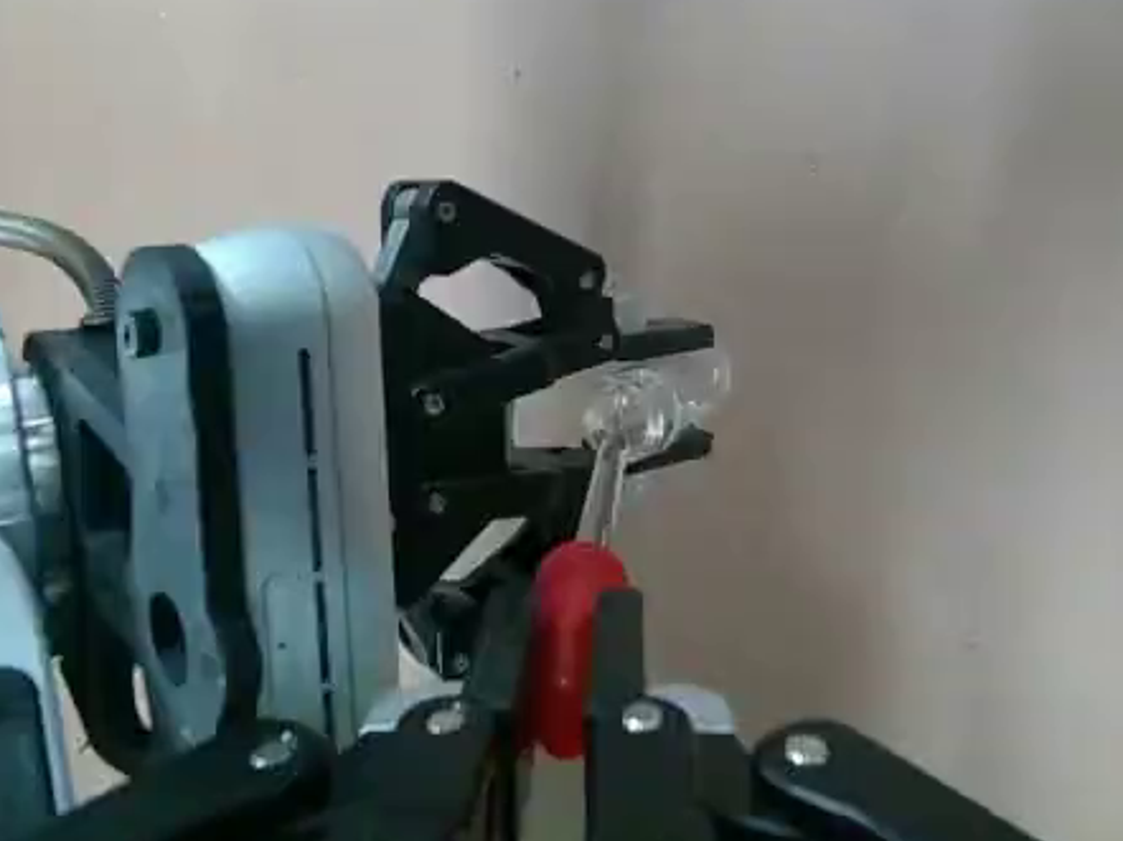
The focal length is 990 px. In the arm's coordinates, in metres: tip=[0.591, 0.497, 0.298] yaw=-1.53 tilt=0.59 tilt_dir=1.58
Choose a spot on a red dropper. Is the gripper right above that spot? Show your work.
Red dropper: pixel (567, 639)
Going straight down, the gripper lands at: (1004, 363)
Error right in the picture: about 0.008 m (as if seen from straight overhead; perspective puts the point's pixel left of the landing spot)
Error up in the picture: about 0.007 m (as if seen from straight overhead; perspective puts the point's pixel below the landing spot)
Picture right, in the arm's axes = (cos(yaw), sin(yaw)) = (cos(-1.53), sin(-1.53)) = (0.041, -0.999)
Picture up, in the arm's axes = (-sin(yaw), cos(yaw)) = (0.999, 0.041)
Move = error right * picture right + error up * picture up = 0.008 * (0.041, -0.999) + 0.007 * (0.999, 0.041) = (0.007, -0.008) m
Goal = tip + move = (0.591, 0.497) + (0.007, -0.008) = (0.598, 0.489) m
Distance to move = sqrt(0.007^2 + (-0.008)^2) = 0.011 m
Lined up (within 0.02 m)? 0.011 < 0.02, so yes
